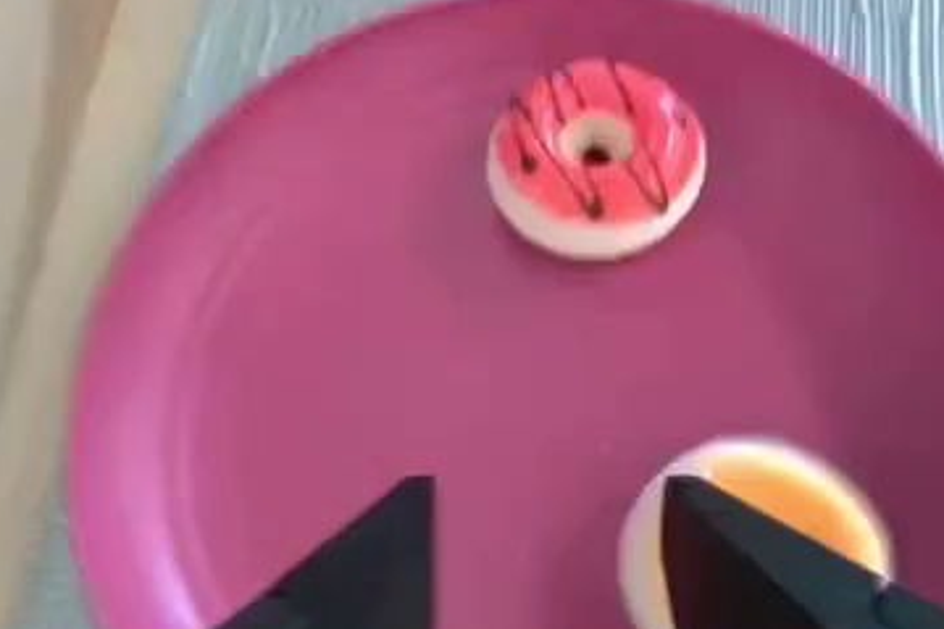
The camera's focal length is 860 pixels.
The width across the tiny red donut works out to 5.0 centimetres.
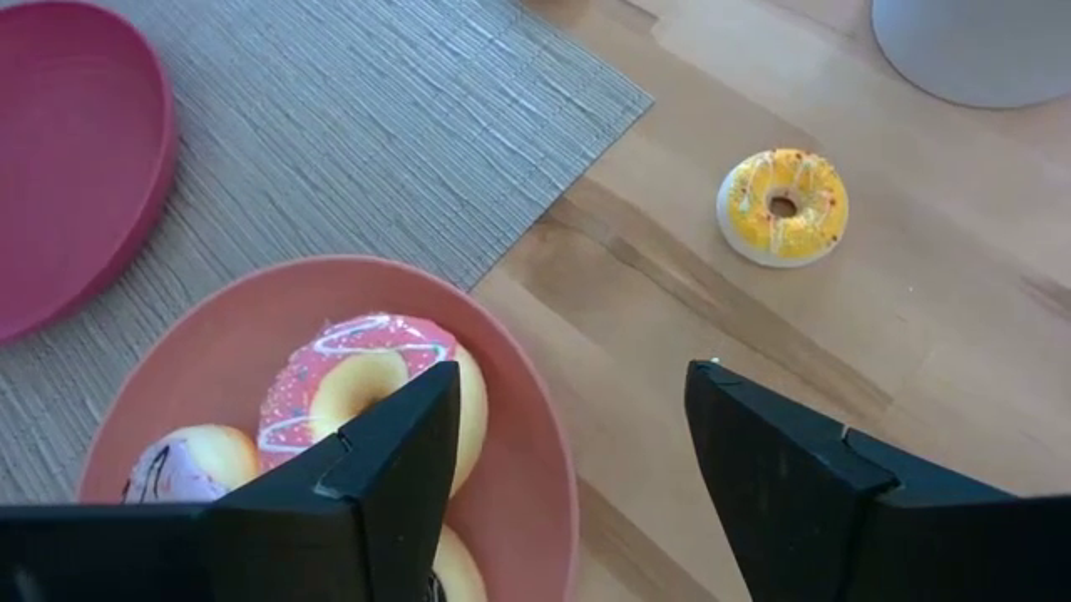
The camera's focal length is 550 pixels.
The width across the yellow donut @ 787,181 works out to 4.8 centimetres.
